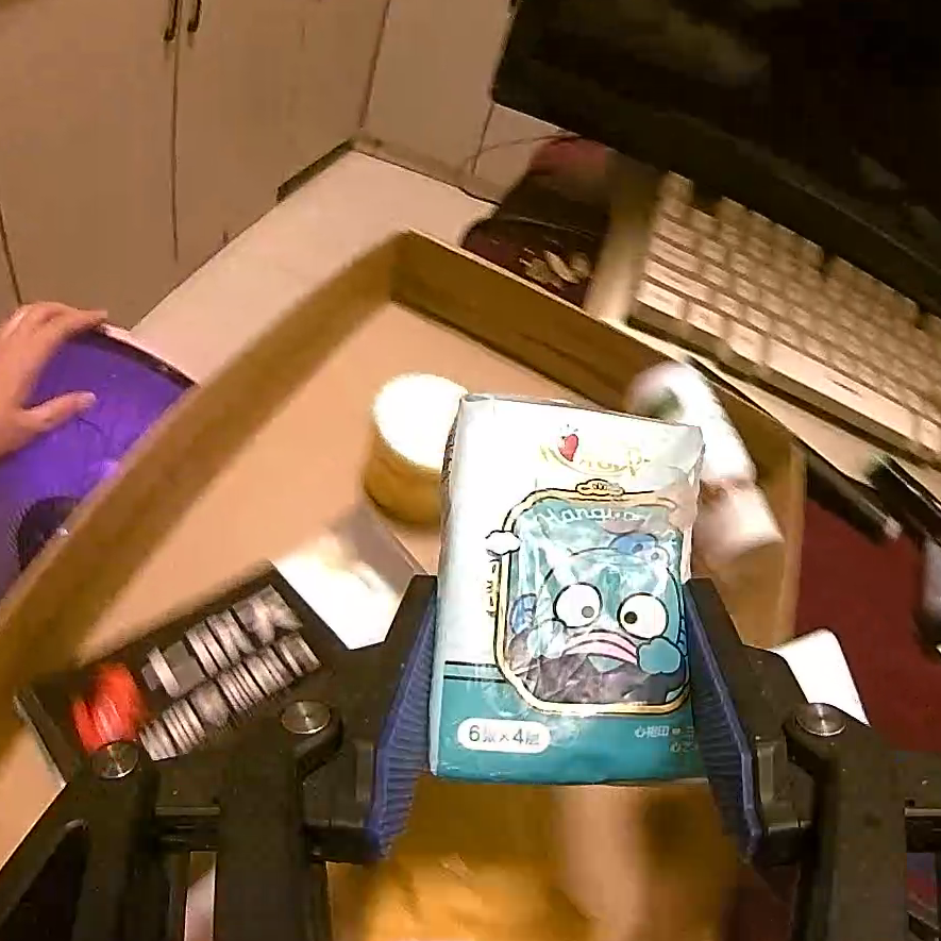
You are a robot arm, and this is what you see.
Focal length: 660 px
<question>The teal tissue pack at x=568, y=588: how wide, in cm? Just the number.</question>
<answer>4.4</answer>
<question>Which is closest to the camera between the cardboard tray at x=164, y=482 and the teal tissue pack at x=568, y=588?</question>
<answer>teal tissue pack</answer>
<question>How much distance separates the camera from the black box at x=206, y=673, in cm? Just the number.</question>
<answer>13.8</answer>
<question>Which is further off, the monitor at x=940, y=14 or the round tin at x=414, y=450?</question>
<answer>monitor</answer>
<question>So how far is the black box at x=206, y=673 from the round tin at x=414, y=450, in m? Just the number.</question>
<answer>0.092</answer>
